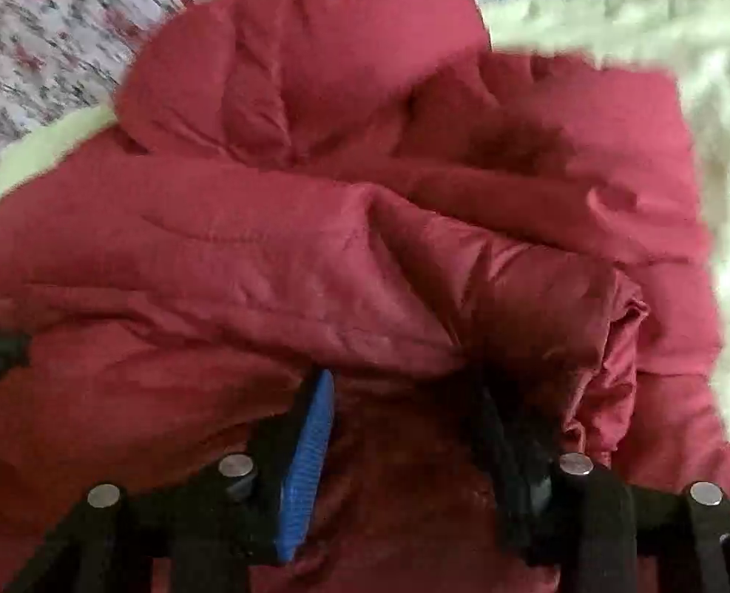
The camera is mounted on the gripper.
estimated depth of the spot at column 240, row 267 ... 0.127 metres
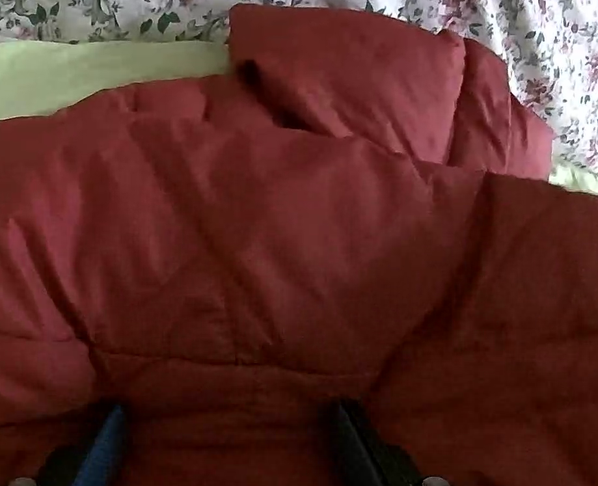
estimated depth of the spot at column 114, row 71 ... 0.267 metres
